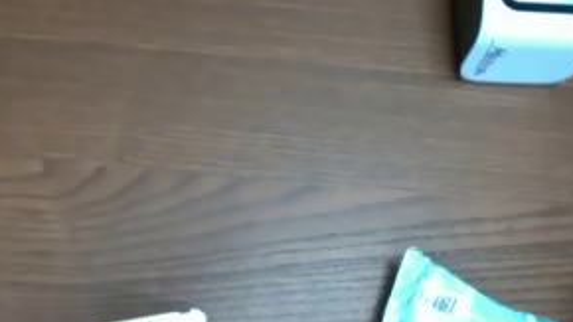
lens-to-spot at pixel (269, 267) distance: 427mm
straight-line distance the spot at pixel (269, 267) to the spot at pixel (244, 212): 42mm
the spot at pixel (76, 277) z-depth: 409mm
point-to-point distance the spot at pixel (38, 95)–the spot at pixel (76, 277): 131mm
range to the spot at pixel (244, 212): 437mm
